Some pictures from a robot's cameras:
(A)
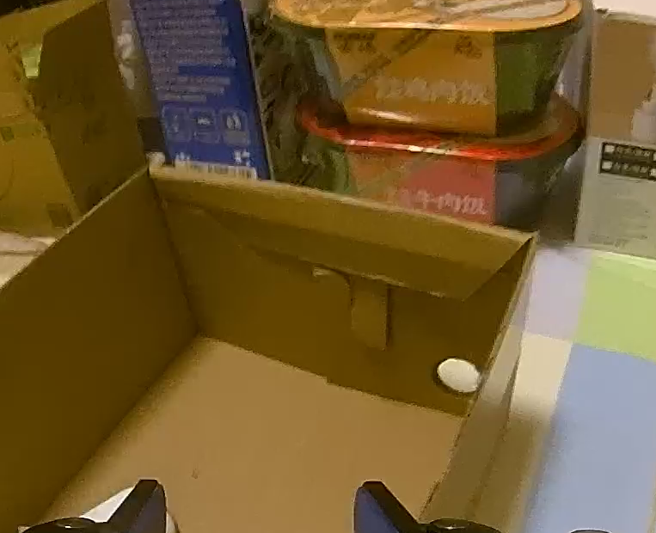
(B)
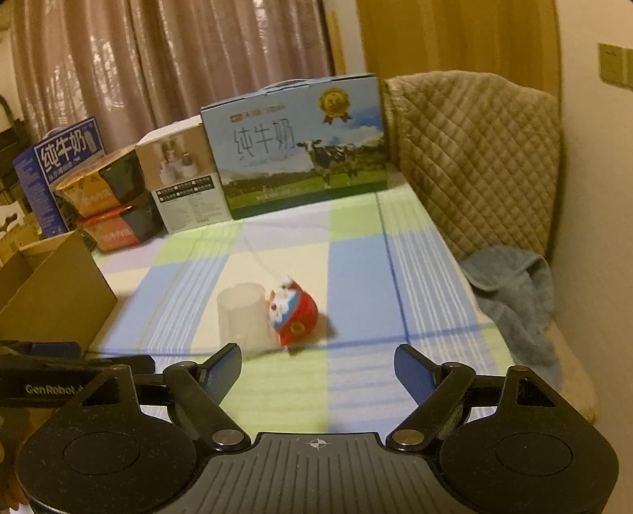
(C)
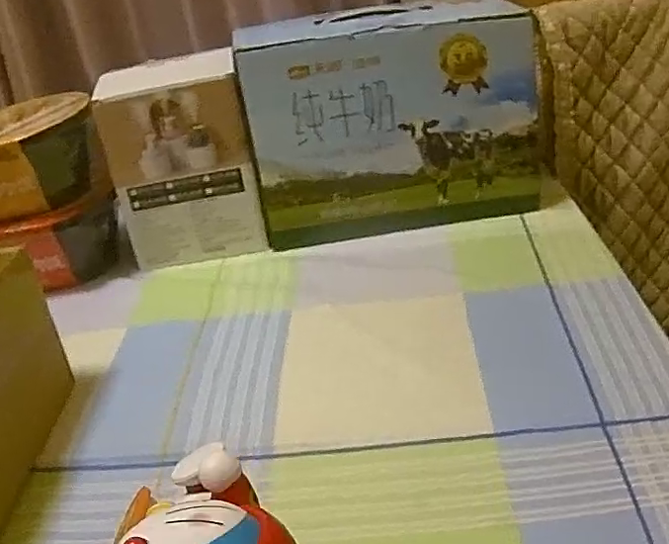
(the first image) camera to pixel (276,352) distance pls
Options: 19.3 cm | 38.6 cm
38.6 cm

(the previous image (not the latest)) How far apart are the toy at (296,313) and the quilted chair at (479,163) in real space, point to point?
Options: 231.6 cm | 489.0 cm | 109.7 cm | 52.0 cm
52.0 cm

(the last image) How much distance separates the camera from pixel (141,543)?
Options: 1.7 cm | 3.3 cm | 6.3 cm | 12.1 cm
12.1 cm

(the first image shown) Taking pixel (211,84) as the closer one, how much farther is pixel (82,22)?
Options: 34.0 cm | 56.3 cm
56.3 cm

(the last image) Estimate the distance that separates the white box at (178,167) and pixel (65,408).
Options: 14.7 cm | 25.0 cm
25.0 cm

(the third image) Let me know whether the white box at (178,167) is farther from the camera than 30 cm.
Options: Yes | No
Yes

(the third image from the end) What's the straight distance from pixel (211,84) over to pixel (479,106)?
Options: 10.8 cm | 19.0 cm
19.0 cm

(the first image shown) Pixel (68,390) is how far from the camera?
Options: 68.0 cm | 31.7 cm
31.7 cm

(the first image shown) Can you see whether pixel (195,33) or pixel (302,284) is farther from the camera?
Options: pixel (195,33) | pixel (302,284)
pixel (195,33)

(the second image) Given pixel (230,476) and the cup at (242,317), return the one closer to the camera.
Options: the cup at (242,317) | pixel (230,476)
pixel (230,476)

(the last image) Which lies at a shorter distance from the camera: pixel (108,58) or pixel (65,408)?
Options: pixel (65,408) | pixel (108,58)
pixel (65,408)

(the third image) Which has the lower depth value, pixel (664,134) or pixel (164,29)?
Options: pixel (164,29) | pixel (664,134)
pixel (664,134)

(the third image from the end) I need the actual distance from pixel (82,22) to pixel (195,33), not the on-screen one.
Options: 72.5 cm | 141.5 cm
72.5 cm

